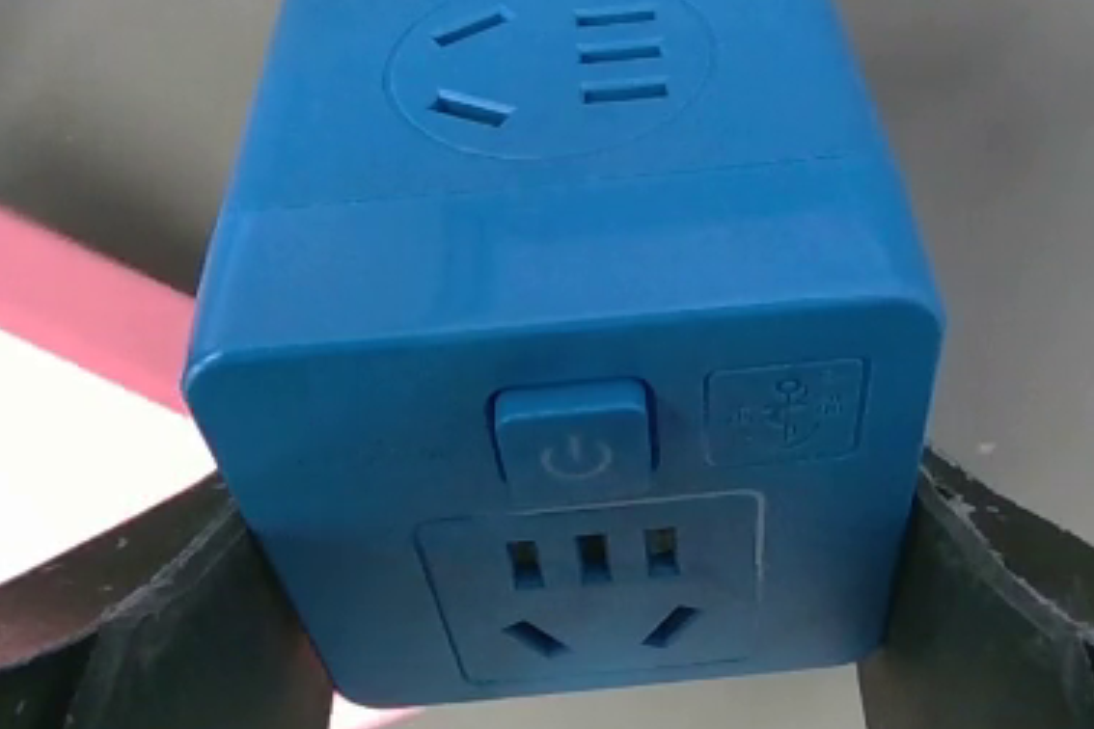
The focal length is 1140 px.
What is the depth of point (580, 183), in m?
0.093
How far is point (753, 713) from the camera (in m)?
0.196
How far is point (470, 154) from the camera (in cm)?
9.6
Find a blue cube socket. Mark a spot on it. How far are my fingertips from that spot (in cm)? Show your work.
Where the fingertips would meet: at (605, 427), depth ≈ 14.9 cm
Blue cube socket: at (560, 377), depth ≈ 8.6 cm
Forward = object depth - fingertip depth = 8.6 - 14.9 = -6.3 cm
Right of the fingertips ≈ -0.2 cm
Down from the fingertips ≈ -1.2 cm
Straight-line distance = sqrt(forward^2 + right^2 + down^2) = sqrt((-6.3)^2 + (-0.2)^2 + (-1.2)^2) = 6.4 cm
